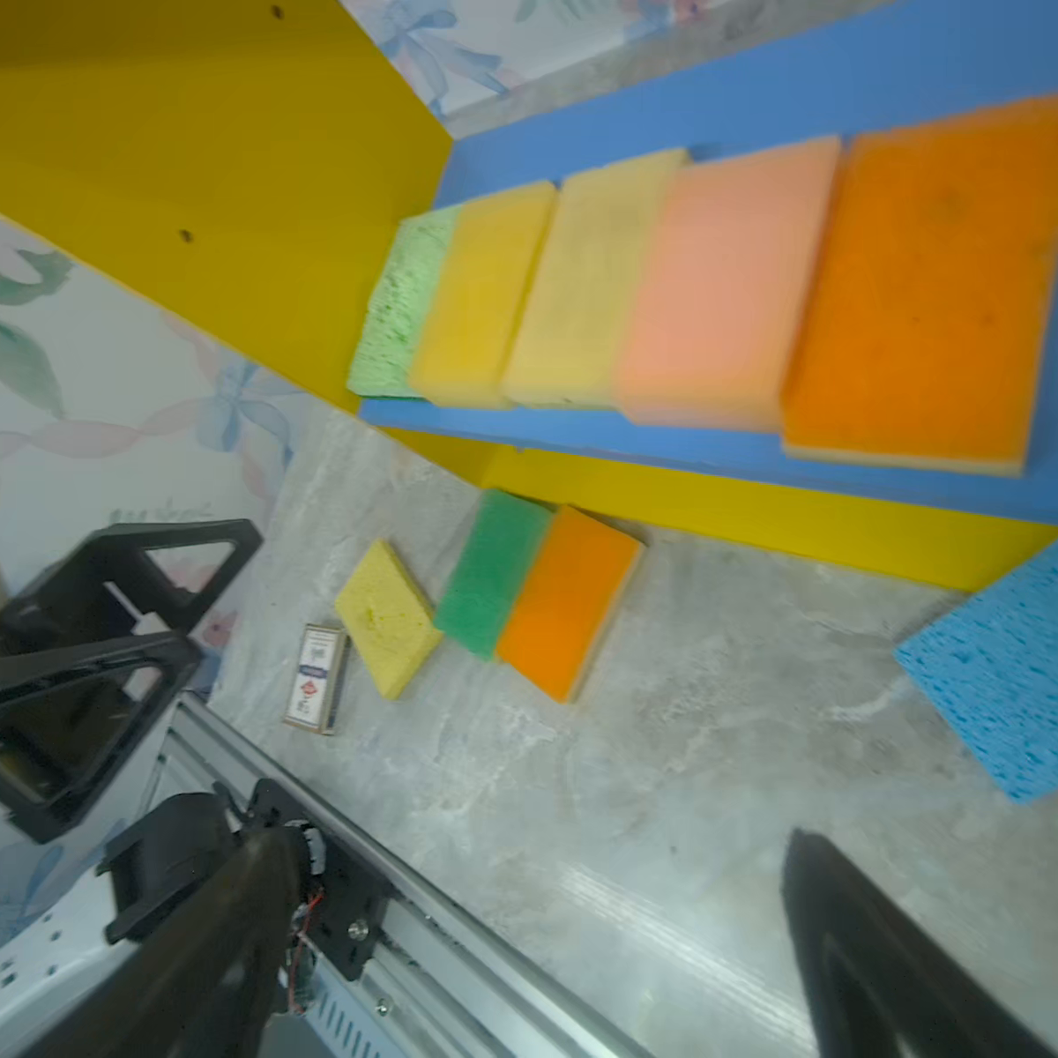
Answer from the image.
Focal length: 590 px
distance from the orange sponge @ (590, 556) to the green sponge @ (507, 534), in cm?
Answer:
Approximately 7.8 cm
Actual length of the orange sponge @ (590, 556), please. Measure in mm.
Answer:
Approximately 113 mm
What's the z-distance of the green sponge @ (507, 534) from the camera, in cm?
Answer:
Approximately 46.0 cm
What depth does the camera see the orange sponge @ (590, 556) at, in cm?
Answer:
Approximately 41.1 cm
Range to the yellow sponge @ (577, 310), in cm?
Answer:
Approximately 28.0 cm
